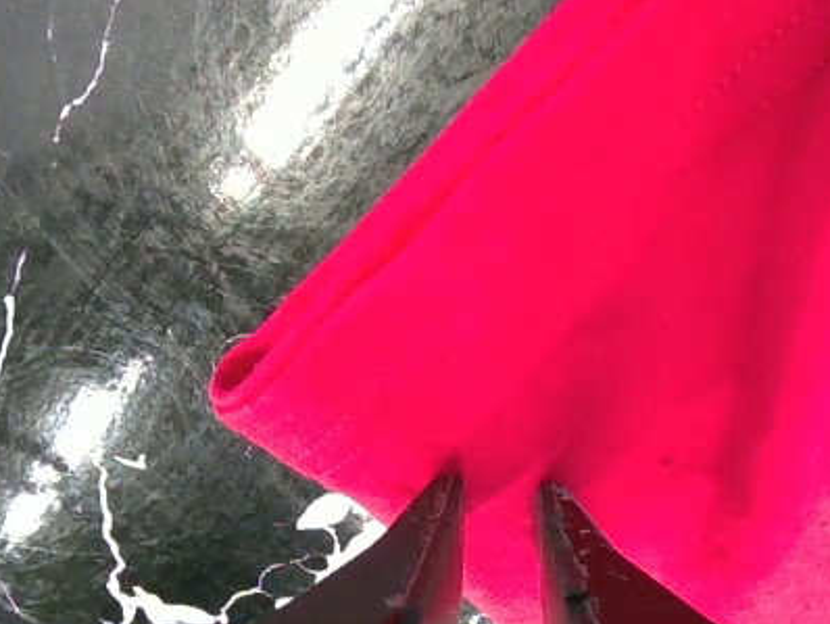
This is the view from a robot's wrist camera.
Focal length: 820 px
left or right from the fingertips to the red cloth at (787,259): right
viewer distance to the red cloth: 119 mm
